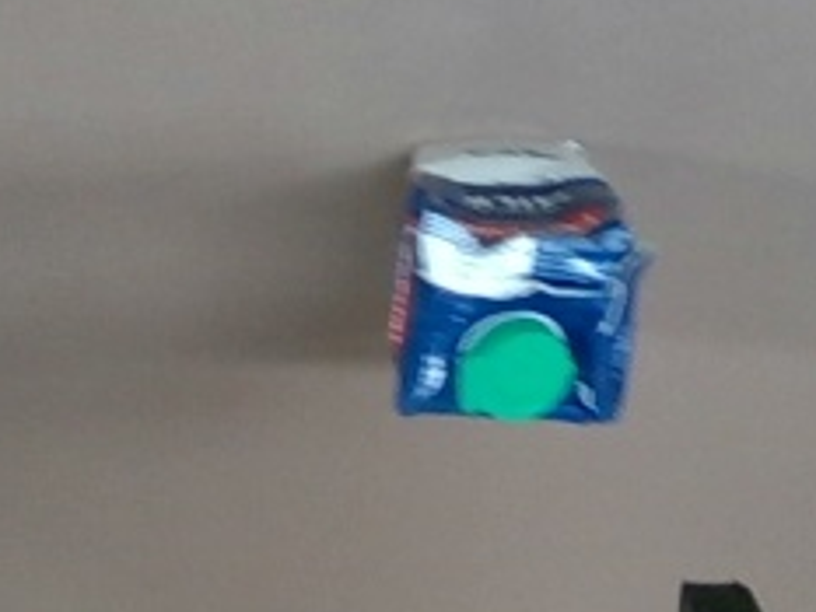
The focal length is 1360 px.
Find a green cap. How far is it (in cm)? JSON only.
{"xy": [513, 358], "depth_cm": 40.1}
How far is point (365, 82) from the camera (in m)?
0.595
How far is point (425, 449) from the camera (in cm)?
61.2
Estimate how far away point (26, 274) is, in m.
0.610
